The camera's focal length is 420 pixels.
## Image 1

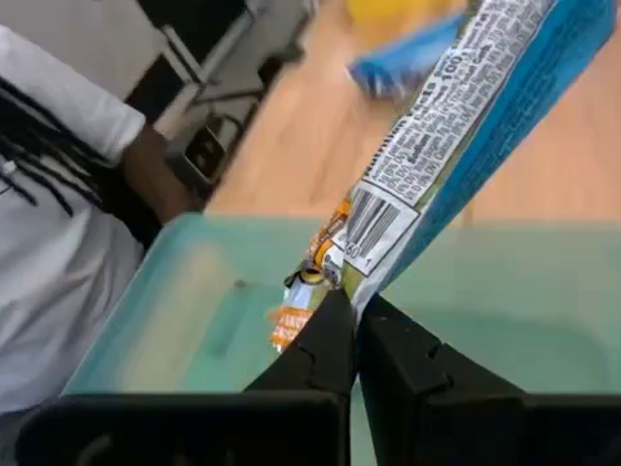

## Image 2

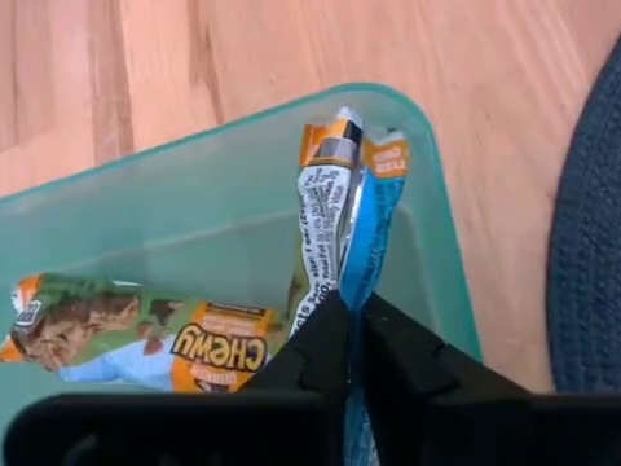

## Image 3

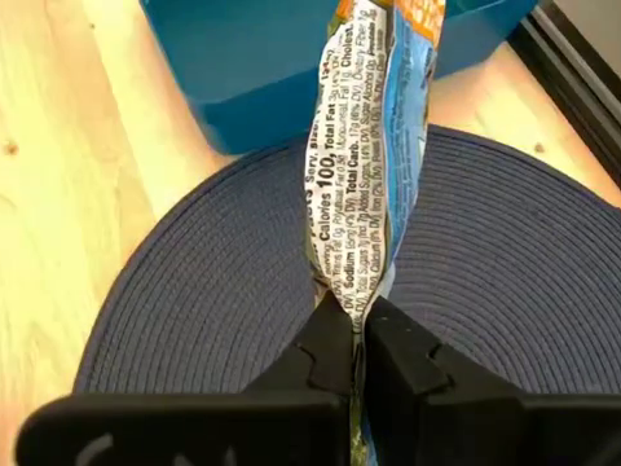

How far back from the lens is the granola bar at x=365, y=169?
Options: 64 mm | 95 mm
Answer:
95 mm
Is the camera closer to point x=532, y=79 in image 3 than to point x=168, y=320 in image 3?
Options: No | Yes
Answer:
No
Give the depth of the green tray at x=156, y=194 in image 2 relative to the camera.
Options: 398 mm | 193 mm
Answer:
193 mm
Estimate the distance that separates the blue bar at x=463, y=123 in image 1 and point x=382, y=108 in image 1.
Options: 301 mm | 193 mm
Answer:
301 mm
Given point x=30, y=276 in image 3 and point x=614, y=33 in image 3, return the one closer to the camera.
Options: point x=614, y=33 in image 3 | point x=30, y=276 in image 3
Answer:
point x=30, y=276 in image 3
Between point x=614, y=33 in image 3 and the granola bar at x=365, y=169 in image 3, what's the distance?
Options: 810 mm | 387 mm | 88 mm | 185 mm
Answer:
387 mm
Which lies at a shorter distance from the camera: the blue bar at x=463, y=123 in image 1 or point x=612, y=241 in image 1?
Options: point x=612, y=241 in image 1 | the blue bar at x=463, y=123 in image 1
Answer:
the blue bar at x=463, y=123 in image 1
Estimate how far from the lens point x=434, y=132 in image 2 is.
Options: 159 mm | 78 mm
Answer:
159 mm
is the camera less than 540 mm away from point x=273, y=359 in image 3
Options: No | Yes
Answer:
Yes
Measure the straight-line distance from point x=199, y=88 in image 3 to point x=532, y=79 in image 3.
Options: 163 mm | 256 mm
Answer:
256 mm
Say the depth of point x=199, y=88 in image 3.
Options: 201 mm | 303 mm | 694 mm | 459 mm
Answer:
303 mm
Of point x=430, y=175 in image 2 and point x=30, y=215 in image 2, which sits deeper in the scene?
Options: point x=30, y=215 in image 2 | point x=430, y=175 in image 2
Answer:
point x=30, y=215 in image 2
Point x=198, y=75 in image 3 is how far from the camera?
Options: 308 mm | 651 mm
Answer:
308 mm
